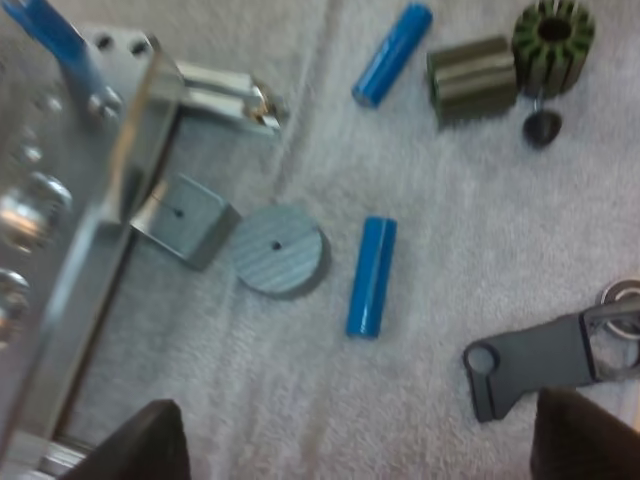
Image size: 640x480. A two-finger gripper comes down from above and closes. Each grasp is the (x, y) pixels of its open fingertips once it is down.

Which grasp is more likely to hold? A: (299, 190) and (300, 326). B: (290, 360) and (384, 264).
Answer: A

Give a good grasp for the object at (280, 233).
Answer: [[239, 302], [332, 213]]

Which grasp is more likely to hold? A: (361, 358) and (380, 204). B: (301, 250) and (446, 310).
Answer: A

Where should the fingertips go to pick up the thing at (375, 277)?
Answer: [[371, 212], [374, 350]]

